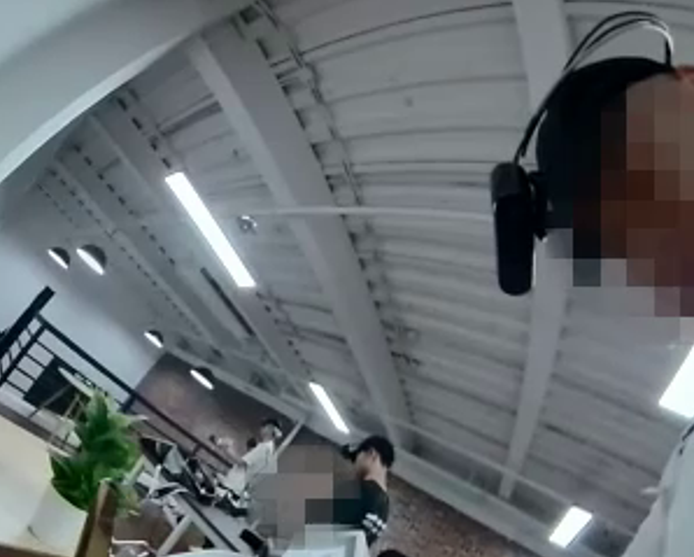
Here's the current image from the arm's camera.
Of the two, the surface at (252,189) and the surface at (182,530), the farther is the surface at (252,189).
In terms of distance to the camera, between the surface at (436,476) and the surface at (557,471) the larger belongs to the surface at (436,476).
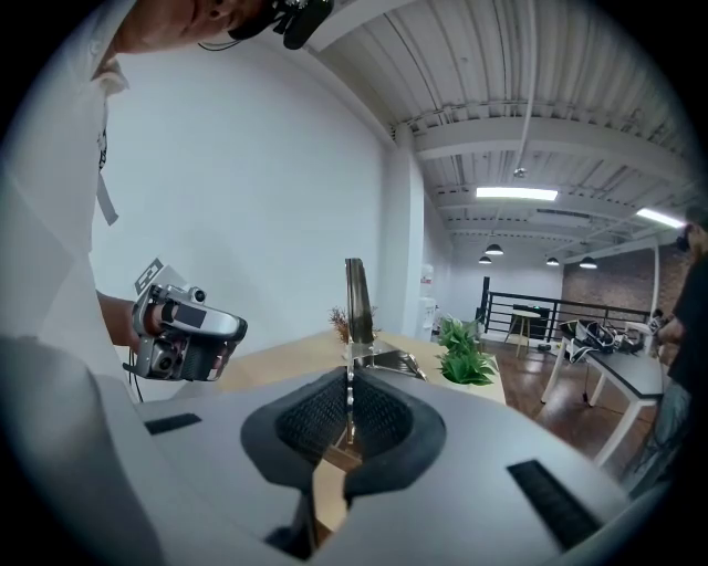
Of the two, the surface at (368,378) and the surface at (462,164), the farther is the surface at (462,164).
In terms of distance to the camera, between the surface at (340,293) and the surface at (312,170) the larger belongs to the surface at (340,293).
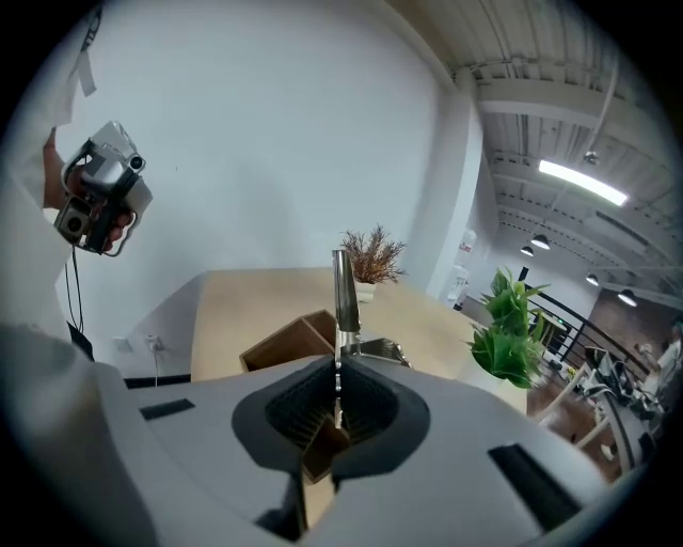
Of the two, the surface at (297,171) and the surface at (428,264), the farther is the surface at (428,264).
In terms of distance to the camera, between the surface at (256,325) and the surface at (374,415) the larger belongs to the surface at (256,325).
